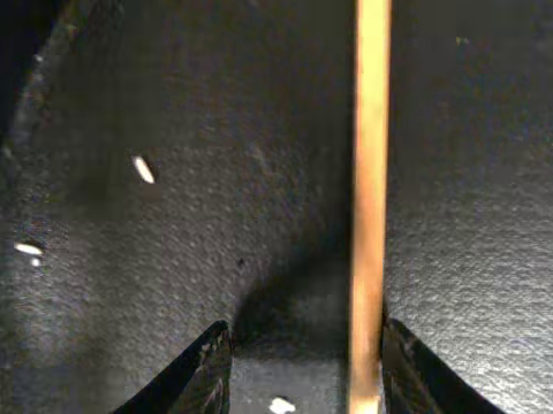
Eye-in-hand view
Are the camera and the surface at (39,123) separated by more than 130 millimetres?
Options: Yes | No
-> No
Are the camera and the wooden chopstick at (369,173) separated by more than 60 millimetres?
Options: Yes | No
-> Yes
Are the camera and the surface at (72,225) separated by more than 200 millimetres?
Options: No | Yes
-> No
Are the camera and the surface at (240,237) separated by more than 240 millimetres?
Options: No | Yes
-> No
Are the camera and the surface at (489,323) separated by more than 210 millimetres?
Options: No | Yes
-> No
